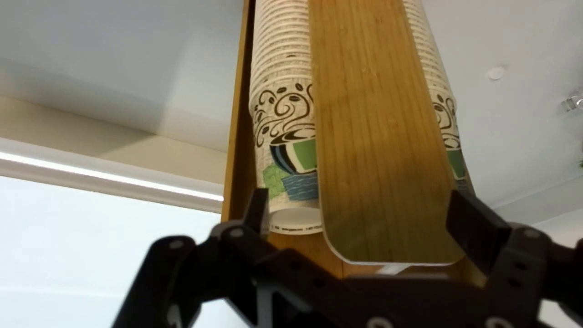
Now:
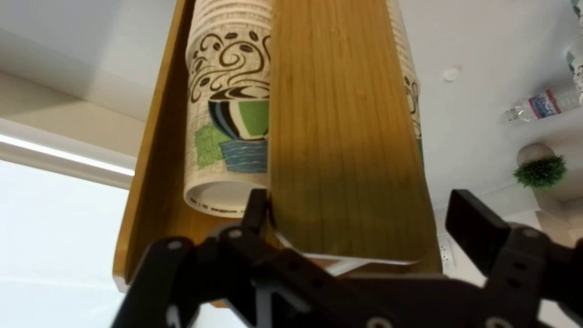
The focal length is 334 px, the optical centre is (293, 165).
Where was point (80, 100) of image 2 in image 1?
[154, 135]
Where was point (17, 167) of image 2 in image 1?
[109, 197]
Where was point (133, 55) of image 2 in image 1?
[195, 92]
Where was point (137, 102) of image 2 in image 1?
[200, 131]
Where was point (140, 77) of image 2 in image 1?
[202, 110]
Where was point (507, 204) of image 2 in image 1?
[577, 198]
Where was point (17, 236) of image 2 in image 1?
[113, 256]
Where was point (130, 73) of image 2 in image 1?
[193, 107]
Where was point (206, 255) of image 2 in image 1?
on the gripper
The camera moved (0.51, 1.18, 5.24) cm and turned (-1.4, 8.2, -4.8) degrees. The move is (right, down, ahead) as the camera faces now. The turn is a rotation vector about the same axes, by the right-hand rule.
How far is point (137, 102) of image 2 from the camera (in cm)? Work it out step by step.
Same point in image 1: (200, 131)
Lens distortion: small
With the camera's turn undone = (200, 131) rotated by (1.4, -8.2, 4.8) degrees = (149, 111)
Disparity in x = 149 - 137 = 12 px
Pixels from centre = 149 - 293 = -144 px
Depth = (focal length * move right - pixels from centre * move ahead) / disparity = (334 * 0.51 - (-144) * 5.24) / 12 = (170.34 - (-754.56)) / 12 = 924.9 / 12 = 77.1 cm
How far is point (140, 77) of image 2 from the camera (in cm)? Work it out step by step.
Same point in image 1: (202, 110)
Lens distortion: small
With the camera's turn undone = (202, 110) rotated by (1.4, -8.2, 4.8) degrees = (153, 89)
Disparity in x = 153 - 140 = 13 px
Pixels from centre = 153 - 293 = -140 px
Depth = (focal length * move right - pixels from centre * move ahead) / disparity = (334 * 0.51 - (-140) * 5.24) / 13 = (170.34 - (-733.6)) / 13 = 903.94 / 13 = 69.5 cm
